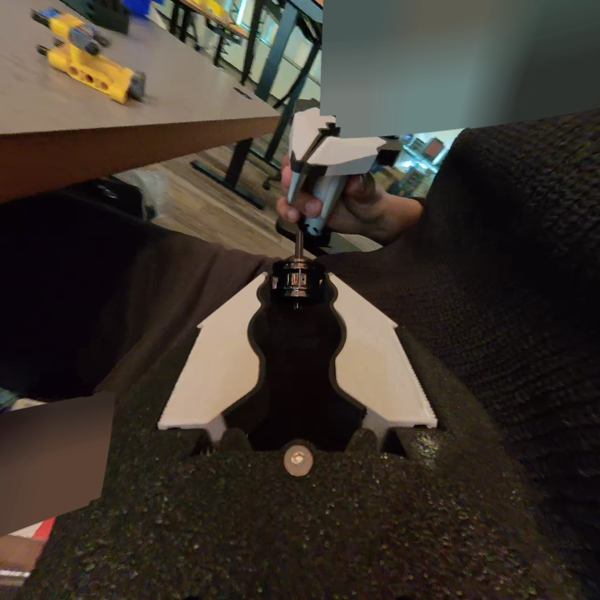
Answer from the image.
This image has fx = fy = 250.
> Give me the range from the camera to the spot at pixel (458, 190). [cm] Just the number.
19
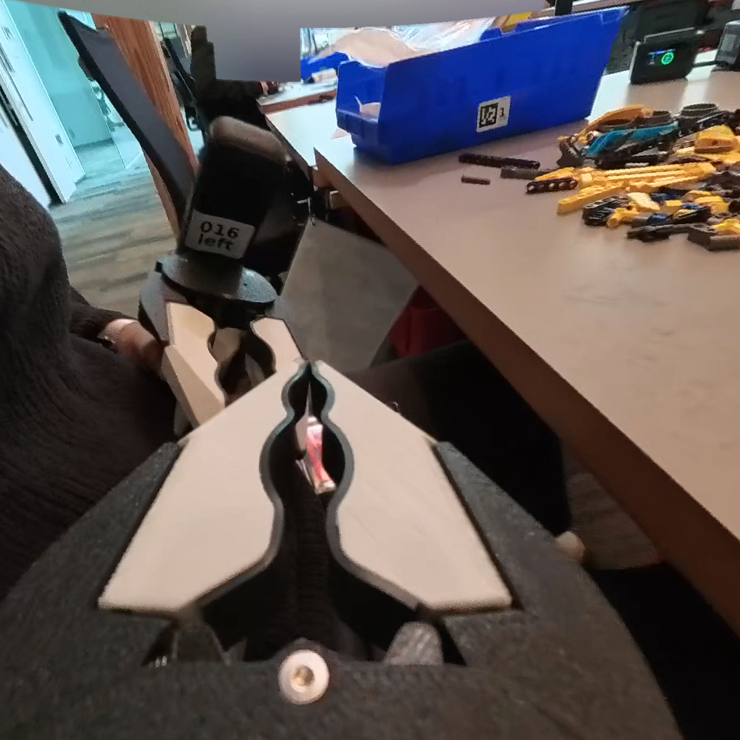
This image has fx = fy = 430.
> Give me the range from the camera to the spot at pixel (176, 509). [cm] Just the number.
7
